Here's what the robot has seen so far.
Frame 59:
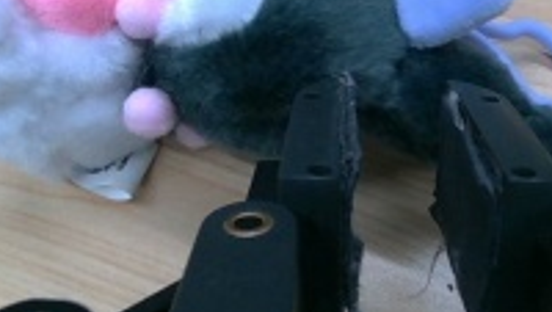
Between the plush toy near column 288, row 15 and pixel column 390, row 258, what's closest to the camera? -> the plush toy near column 288, row 15
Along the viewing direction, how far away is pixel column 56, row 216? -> 14.5 centimeters
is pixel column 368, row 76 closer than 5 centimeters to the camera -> no
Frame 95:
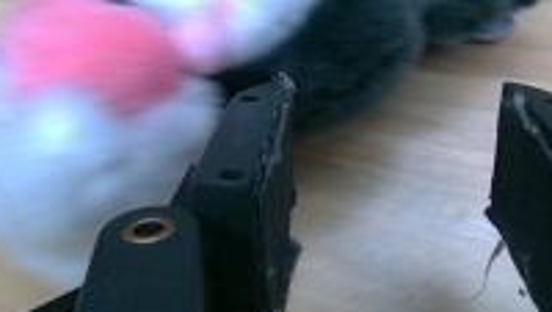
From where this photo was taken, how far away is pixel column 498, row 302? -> 12.2 centimeters
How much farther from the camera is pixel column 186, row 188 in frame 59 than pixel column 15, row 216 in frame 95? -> 4.0 centimeters
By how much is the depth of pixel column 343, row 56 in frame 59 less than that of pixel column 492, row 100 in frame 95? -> 3.2 centimeters
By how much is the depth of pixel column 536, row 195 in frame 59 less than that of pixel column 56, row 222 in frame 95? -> 3.4 centimeters
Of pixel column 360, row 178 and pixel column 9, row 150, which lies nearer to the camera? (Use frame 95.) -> pixel column 9, row 150
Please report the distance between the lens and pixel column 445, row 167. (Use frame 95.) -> 13.7 centimeters
